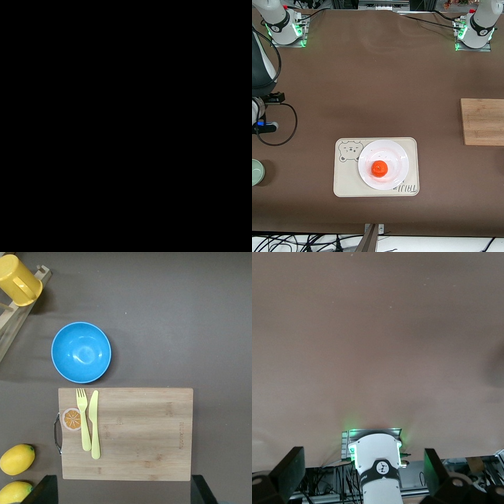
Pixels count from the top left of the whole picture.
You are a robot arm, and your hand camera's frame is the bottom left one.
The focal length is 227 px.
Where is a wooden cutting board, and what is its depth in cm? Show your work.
Pixel: (126, 433)
Edge pixels: (54, 433), (191, 434)
Apparent span = √((191 − 54)² + (434 − 433)²) = 137 px
Physical span ≈ 34.4 cm
Depth = focal length × physical span ÷ apparent span = 227 × 34.4 ÷ 137 = 57.0 cm
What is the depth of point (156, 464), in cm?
56.4
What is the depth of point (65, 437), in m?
0.56
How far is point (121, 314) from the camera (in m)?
0.53
